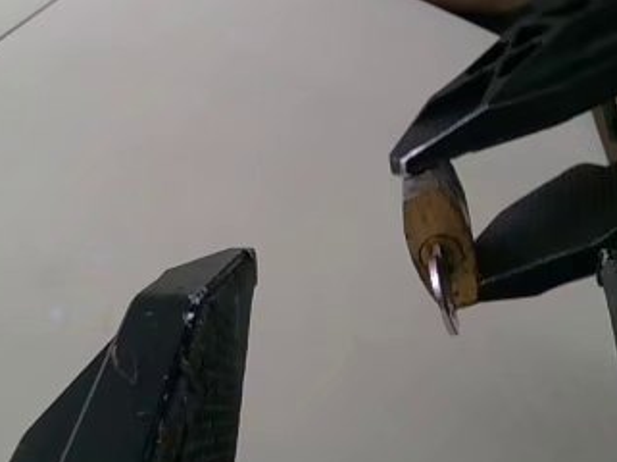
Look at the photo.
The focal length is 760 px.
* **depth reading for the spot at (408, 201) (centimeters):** 13
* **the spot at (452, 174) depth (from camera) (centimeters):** 13
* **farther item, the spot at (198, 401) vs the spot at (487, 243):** spot at (487, 243)
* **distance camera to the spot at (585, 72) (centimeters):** 13
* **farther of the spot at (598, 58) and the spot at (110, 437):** spot at (598, 58)
